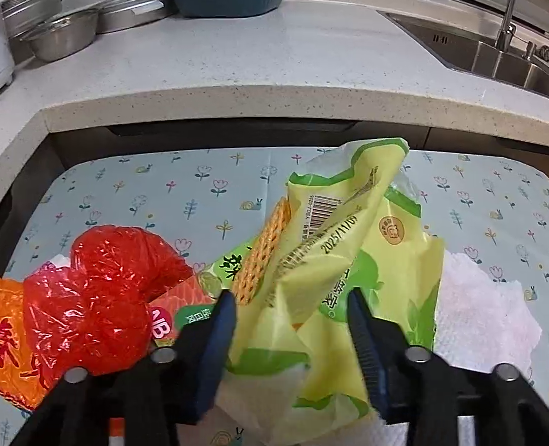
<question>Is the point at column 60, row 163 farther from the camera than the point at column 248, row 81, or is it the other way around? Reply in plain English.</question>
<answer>I think the point at column 60, row 163.</answer>
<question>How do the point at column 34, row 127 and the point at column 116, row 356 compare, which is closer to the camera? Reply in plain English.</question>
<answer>The point at column 116, row 356 sits closer.</answer>
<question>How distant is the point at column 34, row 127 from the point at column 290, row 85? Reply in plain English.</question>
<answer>Approximately 315 mm.</answer>
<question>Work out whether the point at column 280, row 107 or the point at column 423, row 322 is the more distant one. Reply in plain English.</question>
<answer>It would be the point at column 280, row 107.</answer>
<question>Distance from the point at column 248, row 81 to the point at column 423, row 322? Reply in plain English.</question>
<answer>About 274 mm, straight-line.</answer>
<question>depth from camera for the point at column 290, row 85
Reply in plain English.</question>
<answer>That's 297 mm.</answer>
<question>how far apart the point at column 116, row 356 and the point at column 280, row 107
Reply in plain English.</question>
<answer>Roughly 276 mm in a straight line.</answer>
